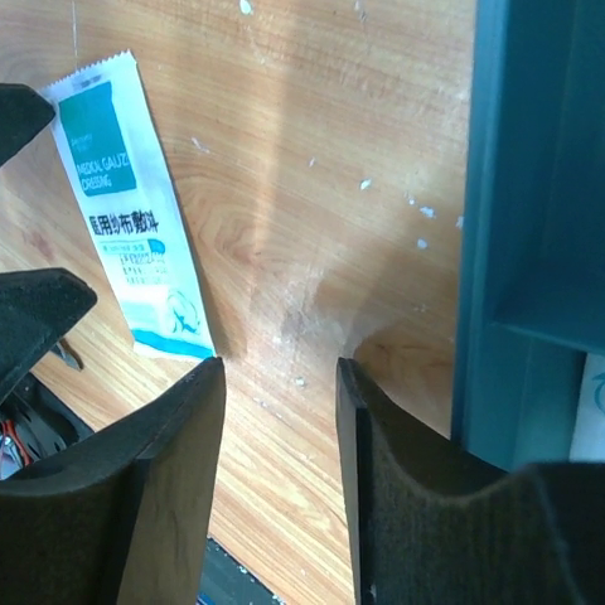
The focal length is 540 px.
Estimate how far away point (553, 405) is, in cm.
10.8
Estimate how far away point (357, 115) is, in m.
0.115
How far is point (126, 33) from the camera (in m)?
0.147
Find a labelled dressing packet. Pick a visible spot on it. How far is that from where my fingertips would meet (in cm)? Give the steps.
Where the fingertips would meet: at (279, 370), depth ≈ 14.9 cm
Labelled dressing packet: at (103, 126), depth ≈ 16.9 cm
Forward = object depth − fingertip depth = 16.9 − 14.9 = 2.0 cm
Right of the fingertips ≈ -5.6 cm
Down from the fingertips ≈ -7.4 cm
Straight-line distance = √(forward² + right² + down²) = √(2.0² + (-5.6)² + (-7.4)²) = 9.5 cm
